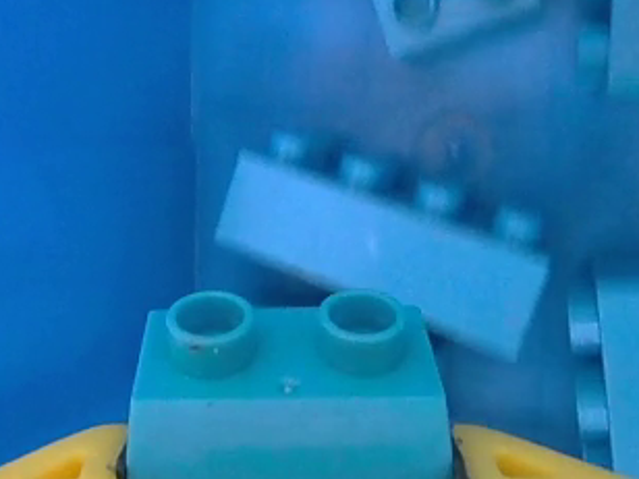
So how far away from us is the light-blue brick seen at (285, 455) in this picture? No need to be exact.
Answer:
3 in, roughly.
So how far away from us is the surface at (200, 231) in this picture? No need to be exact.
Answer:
8 in, roughly.
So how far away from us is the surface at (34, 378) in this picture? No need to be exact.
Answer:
6 in, roughly.
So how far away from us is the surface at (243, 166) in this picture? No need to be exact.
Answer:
6 in, roughly.
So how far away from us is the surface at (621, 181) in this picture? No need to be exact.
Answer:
7 in, roughly.
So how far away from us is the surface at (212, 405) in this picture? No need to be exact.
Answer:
3 in, roughly.
